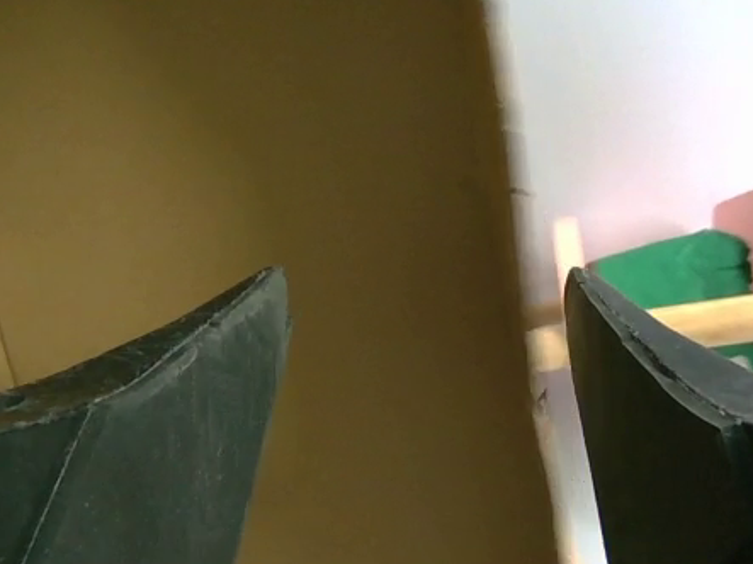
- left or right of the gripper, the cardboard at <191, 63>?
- Pretty sure it's left.
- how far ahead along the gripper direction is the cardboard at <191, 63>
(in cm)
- 9.2 cm along the approach axis.
